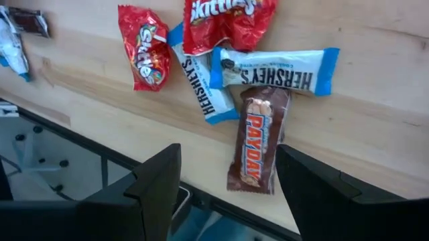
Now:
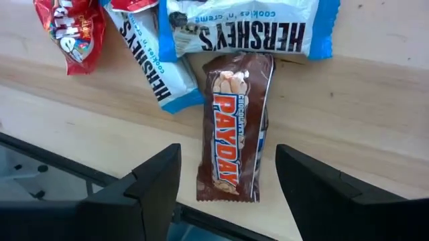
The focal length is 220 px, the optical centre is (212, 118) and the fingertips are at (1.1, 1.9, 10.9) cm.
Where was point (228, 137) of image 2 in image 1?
[255, 144]
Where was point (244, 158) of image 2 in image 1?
[266, 160]
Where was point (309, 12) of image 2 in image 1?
[315, 66]
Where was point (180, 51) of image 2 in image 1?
[226, 83]
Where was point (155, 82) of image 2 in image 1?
[204, 101]
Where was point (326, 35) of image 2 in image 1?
[327, 80]
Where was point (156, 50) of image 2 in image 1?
[208, 80]
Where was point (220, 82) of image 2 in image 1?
[252, 106]
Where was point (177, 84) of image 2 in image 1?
[221, 104]
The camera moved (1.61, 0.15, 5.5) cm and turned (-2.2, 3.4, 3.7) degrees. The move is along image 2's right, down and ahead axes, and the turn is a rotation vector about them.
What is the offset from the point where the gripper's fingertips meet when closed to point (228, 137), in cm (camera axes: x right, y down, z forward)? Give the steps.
Match in image 1: (255, 144)
Lens distortion: small
With the camera's turn undone = (255, 144) rotated by (2.2, -3.4, -3.7) degrees = (243, 133)
Parallax in x = 243 − 228 = 15 px
Pixels from centre = 243 − 212 = 31 px
Depth = (focal length × move right − pixels from centre × move ahead) ÷ parallax = (220 × 1.61 − 31 × 5.5) ÷ 15 = (354.2 − 170.5) ÷ 15 = 183.7 ÷ 15 = 12.2 cm
Right of the camera = (x − centre x) × depth ÷ focal length = (228 − 212) × 12.2 ÷ 220 = 0.9 cm
Down from the camera = (y − centre y) × depth ÷ focal length = (137 − 118) × 12.2 ÷ 220 = 1.1 cm
From the fingertips = (right, down, depth) − fingertips = (0.9, 1.1, 12.2) − (1.1, 1.9, 10.9) = (-0.2, -0.8, 1.3) cm
Between the fingers? no
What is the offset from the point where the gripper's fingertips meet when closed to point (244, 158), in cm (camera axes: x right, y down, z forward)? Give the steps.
Match in image 1: (266, 160)
Lens distortion: small
With the camera's turn undone = (266, 160) rotated by (2.2, -3.4, -3.7) degrees = (254, 148)
Parallax in x = 254 − 244 = 10 px
Pixels from centre = 254 − 212 = 42 px
Depth = (focal length × move right − pixels from centre × move ahead) ÷ parallax = (220 × 1.61 − 42 × 5.5) ÷ 10 = (354.2 − 231) ÷ 10 = 123.2 ÷ 10 = 12.3 cm
Right of the camera = (x − centre x) × depth ÷ focal length = (244 − 212) × 12.3 ÷ 220 = 1.8 cm
Down from the camera = (y − centre y) × depth ÷ focal length = (158 − 118) × 12.3 ÷ 220 = 2.2 cm
From the fingertips = (right, down, depth) − fingertips = (1.8, 2.2, 12.3) − (1.1, 1.9, 10.9) = (0.7, 0.3, 1.4) cm
Between the fingers? maybe
